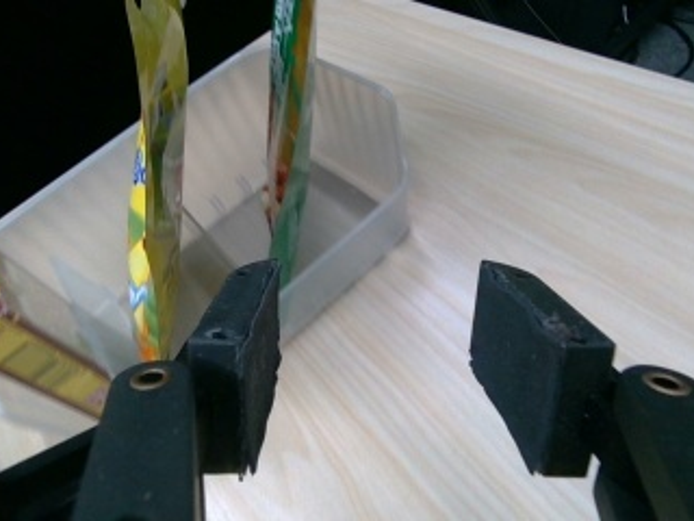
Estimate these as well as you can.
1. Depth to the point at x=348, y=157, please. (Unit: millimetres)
331
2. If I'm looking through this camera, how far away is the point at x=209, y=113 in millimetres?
311
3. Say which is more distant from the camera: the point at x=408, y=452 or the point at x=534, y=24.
point at x=534, y=24
